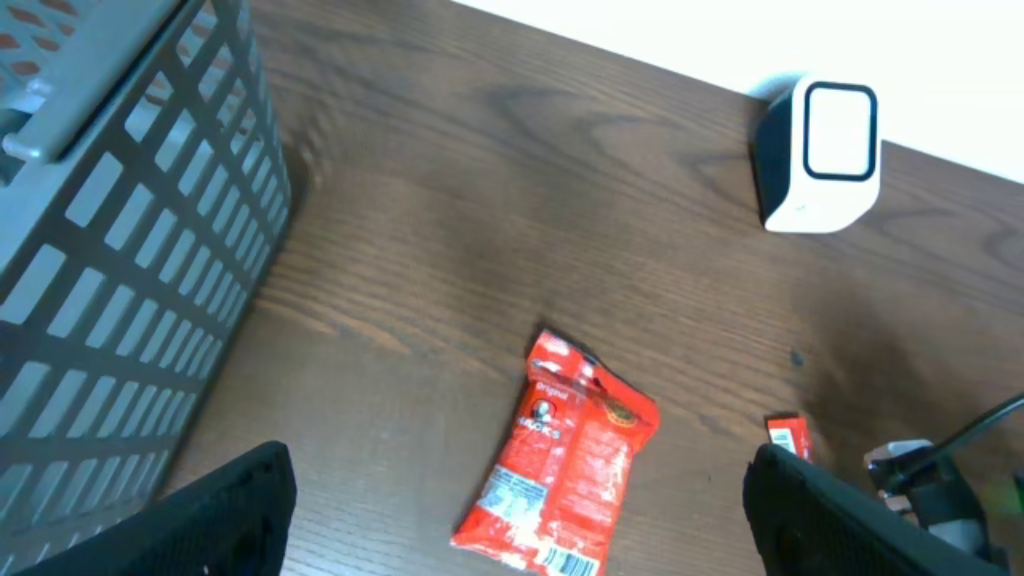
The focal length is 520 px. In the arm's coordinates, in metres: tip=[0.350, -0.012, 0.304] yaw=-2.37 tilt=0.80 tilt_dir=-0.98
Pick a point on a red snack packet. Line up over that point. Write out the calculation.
Red snack packet: at (538, 525)
Spot straight below the gripper: (437, 467)
Error right in the picture ≈ 0.070 m
Error up in the picture ≈ -0.037 m
Picture right, in the arm's axes = (cos(yaw), sin(yaw)) = (cos(-2.37), sin(-2.37)) = (-0.717, -0.697)
Picture up, in the arm's axes = (-sin(yaw), cos(yaw)) = (0.697, -0.717)
Move = error right × picture right + error up × picture up = 0.070 × (-0.717, -0.697) + (-0.037) × (0.697, -0.717) = (-0.076, -0.022) m
Goal = tip + move = (0.350, -0.012) + (-0.076, -0.022) = (0.274, -0.034) m
Distance to move = √((-0.076)² + (-0.022)²) = 0.079 m
Lined up to begin with (within 0.02 m)? 0.079 ≥ 0.02, so no
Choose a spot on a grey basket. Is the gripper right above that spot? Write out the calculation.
Grey basket: at (148, 192)
Spot straight below the gripper: (437, 467)
Error right in the picture ≈ -0.128 m
Error up in the picture ≈ 0.101 m
Picture right, in the arm's axes = (cos(yaw), sin(yaw)) = (cos(-2.37), sin(-2.37)) = (-0.717, -0.697)
Picture up, in the arm's axes = (-sin(yaw), cos(yaw)) = (0.697, -0.717)
Move = error right × picture right + error up × picture up = -0.128 × (-0.717, -0.697) + 0.101 × (0.697, -0.717) = (0.162, 0.017) m
Goal = tip + move = (0.350, -0.012) + (0.162, 0.017) = (0.512, 0.005) m
Distance to move = √(0.162² + 0.017²) = 0.163 m
Lined up (within 0.02 m)? 0.163 ≥ 0.02, so no
